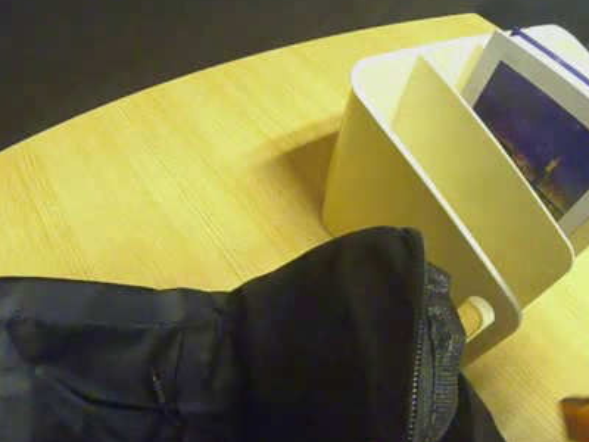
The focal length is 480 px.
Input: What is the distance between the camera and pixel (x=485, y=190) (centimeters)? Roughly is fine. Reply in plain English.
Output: Seen from the camera, pixel (x=485, y=190) lies at a depth of 38 centimeters.
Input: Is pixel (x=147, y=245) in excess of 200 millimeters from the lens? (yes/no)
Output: yes
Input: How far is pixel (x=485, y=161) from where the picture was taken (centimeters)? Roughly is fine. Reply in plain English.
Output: Measured from the camera, pixel (x=485, y=161) is 37 centimeters away.
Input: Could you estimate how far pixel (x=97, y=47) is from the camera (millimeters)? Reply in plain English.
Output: Along the camera's viewing axis, pixel (x=97, y=47) is 454 millimeters out.
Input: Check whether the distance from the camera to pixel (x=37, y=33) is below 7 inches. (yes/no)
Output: no
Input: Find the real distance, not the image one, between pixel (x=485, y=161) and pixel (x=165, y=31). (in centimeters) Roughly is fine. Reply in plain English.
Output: Pixel (x=485, y=161) and pixel (x=165, y=31) sit about 39 centimeters from each other.
